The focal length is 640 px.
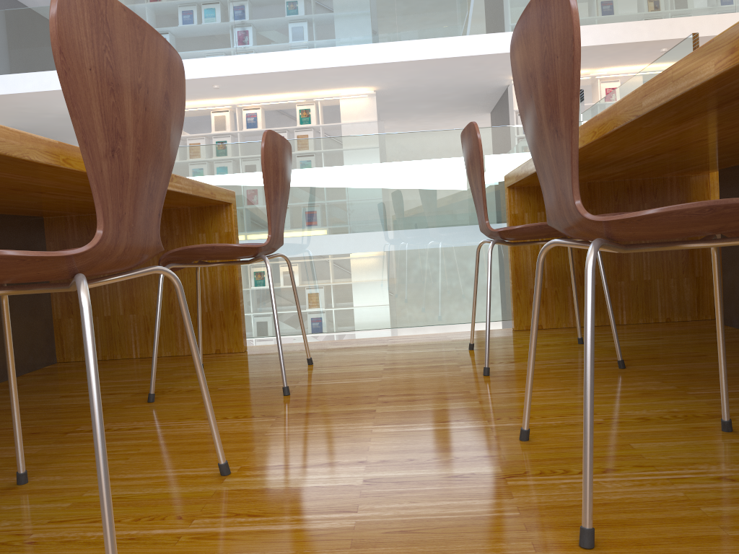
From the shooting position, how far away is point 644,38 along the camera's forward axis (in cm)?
685

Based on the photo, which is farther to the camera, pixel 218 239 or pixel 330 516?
pixel 218 239

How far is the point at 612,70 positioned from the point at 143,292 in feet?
24.1

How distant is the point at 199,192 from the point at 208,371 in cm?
57

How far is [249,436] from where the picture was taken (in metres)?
1.31

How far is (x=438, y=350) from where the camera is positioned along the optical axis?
2.16 m

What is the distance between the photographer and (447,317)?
254 cm

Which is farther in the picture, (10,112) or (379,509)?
(10,112)

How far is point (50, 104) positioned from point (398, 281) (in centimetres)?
709

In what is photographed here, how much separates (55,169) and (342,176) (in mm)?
1386

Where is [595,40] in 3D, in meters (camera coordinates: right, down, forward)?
(2.43, -2.54, 6.88)

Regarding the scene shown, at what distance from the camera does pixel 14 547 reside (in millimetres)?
865

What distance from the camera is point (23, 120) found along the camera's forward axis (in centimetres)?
865

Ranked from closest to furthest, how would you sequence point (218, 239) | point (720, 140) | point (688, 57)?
point (688, 57) < point (720, 140) < point (218, 239)

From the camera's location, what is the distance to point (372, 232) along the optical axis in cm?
251

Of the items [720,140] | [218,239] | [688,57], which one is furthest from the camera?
[218,239]

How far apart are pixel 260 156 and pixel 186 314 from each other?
156cm

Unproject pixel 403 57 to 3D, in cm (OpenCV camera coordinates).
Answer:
(38, -241, 701)

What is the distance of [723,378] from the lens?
1.13m

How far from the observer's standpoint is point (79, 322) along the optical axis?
7.96 feet

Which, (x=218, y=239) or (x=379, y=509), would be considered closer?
(x=379, y=509)

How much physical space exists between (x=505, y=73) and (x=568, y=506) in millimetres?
7651

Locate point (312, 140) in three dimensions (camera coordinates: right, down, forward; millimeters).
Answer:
(-223, -532, 2491)
